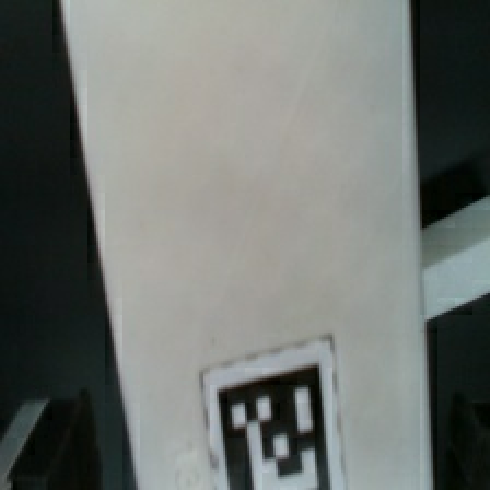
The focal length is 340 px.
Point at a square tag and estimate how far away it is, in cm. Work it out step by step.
Position in the image: (272, 416)
Edges: (209, 425), (337, 414)
Size in the image = sqrt((337 - 209)**2 + (425 - 414)**2) = 128 px
Actual size ~ 2.7 cm
Distance = focal length * actual size / size in the image = 340 * 2.7 / 128 = 7.2 cm
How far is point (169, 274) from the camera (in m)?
0.067
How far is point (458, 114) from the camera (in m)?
0.215
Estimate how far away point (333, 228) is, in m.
0.063
